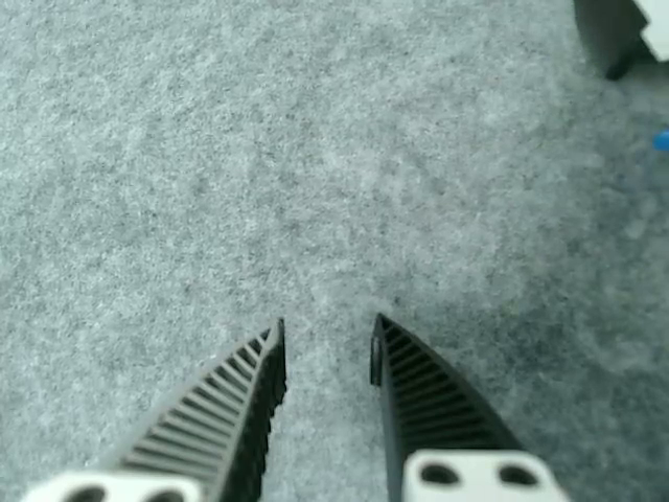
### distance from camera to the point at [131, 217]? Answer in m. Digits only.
0.184

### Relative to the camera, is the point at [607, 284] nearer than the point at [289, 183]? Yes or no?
yes

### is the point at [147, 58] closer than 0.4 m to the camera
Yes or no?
yes

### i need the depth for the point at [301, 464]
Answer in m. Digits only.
0.143

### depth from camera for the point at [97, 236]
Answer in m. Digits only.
0.187

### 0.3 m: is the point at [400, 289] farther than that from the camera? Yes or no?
no

